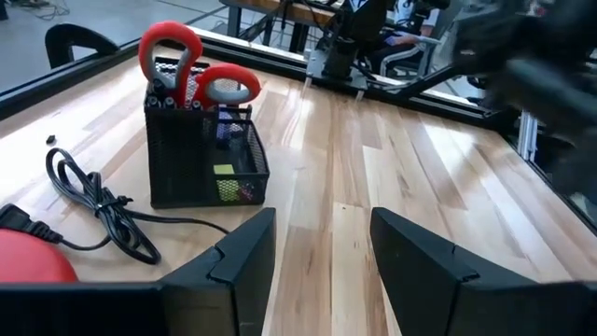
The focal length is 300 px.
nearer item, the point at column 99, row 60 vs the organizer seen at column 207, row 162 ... The organizer seen at column 207, row 162.
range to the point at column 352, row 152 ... 428 millimetres.
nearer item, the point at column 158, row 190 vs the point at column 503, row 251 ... The point at column 158, row 190.
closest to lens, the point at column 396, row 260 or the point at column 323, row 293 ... The point at column 396, row 260.
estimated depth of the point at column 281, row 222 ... 291 millimetres.
